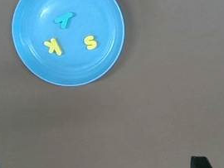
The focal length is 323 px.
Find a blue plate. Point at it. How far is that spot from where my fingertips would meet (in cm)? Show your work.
Where the fingertips would meet: at (97, 163), depth ≈ 16.4 cm
Blue plate: at (36, 18), depth ≈ 57.8 cm
Ahead = object depth - fingertip depth = 57.8 - 16.4 = 41.4 cm
Right of the fingertips ≈ -13.5 cm
Down from the fingertips ≈ -10.5 cm
Total distance = √(ahead² + right² + down²) = √(41.4² + (-13.5)² + (-10.5)²) = 44.8 cm
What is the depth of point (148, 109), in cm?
60.1
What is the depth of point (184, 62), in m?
0.58
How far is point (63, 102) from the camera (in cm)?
60.6
